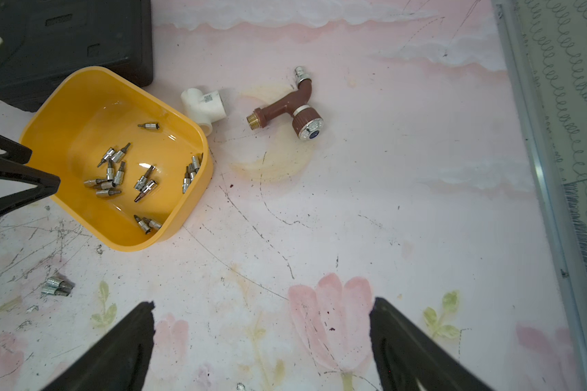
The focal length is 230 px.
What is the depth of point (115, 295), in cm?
30.5
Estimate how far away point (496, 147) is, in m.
0.31
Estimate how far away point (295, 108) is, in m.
0.32
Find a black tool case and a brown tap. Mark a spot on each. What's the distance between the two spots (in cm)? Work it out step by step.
Black tool case: at (83, 26), depth ≈ 34.1 cm
Brown tap: at (293, 104), depth ≈ 32.3 cm
Difference across the image ≈ 33.0 cm
Depth difference = 34.1 - 32.3 = 1.8 cm
Straight-line distance = √(difference across the image² + depth difference²) = √(33.0² + 1.8²) = 33.0 cm
